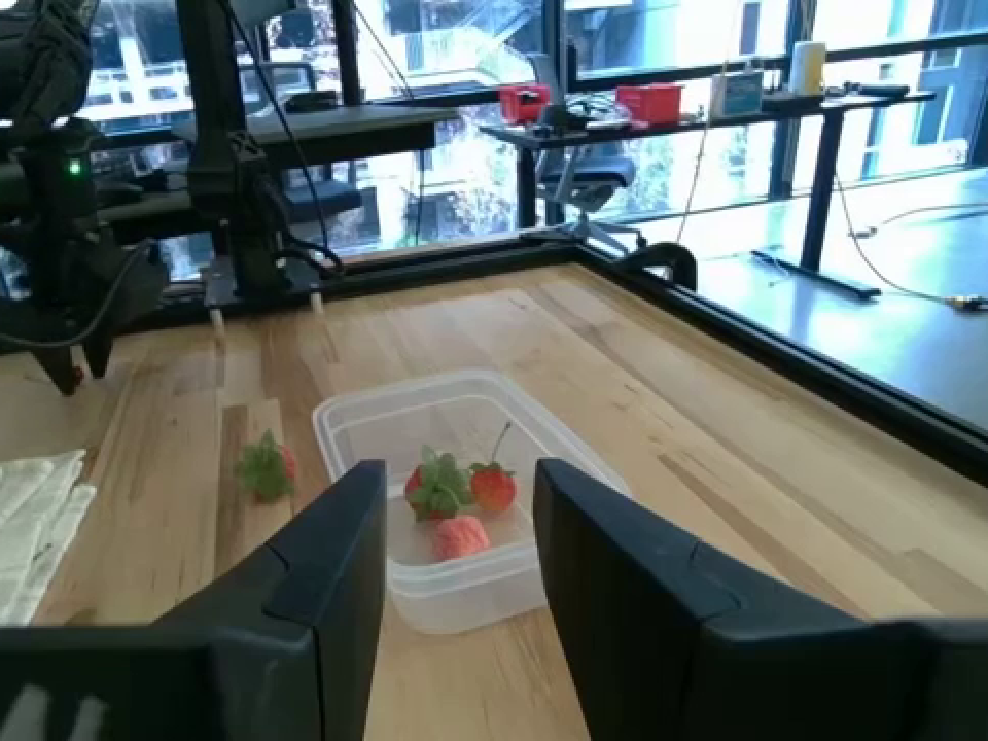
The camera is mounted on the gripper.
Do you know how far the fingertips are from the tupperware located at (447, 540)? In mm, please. 260
